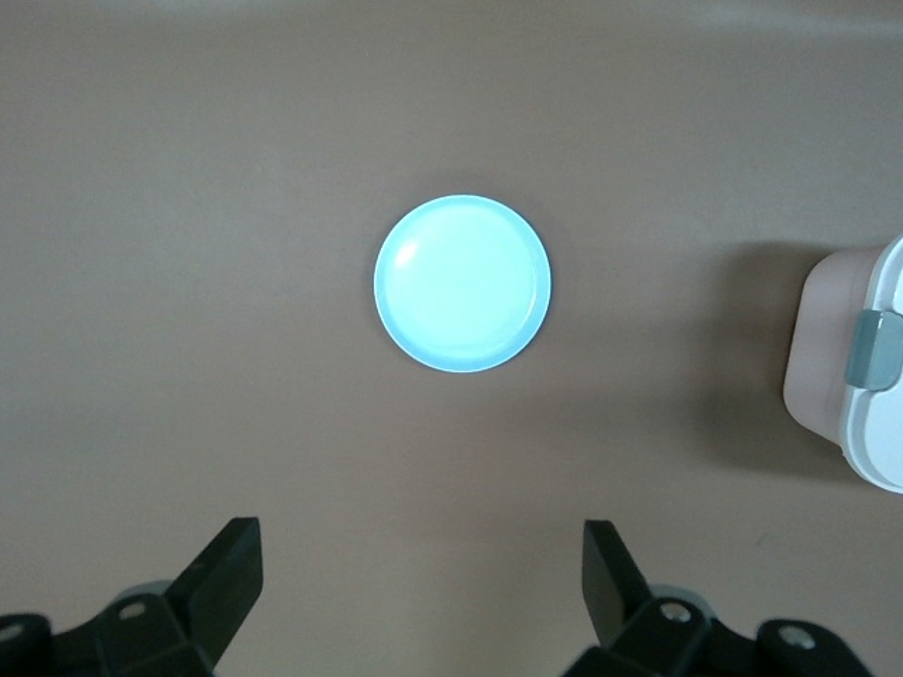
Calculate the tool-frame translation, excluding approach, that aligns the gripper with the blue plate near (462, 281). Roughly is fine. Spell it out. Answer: Right by two centimetres / up by nine centimetres.
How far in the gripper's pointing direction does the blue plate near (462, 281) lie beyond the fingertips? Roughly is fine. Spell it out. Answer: Forty-three centimetres.
